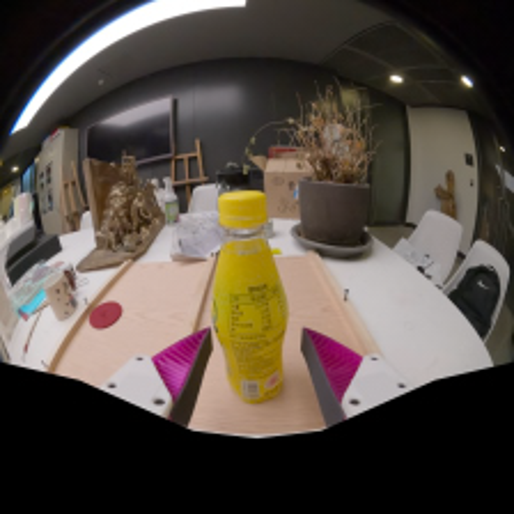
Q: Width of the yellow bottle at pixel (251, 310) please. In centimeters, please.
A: about 5.2 cm
